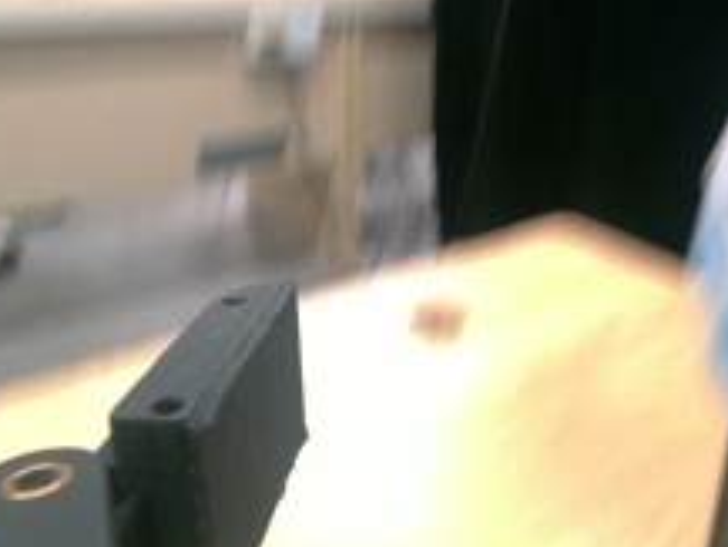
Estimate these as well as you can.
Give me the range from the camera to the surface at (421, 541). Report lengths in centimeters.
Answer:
35.2
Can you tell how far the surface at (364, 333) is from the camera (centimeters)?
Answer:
50.5
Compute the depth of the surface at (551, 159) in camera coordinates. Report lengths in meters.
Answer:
1.722
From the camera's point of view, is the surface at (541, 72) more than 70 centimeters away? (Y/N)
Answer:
Y
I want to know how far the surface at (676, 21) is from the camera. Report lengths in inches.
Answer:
53.8
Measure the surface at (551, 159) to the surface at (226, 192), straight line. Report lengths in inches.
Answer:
37.8
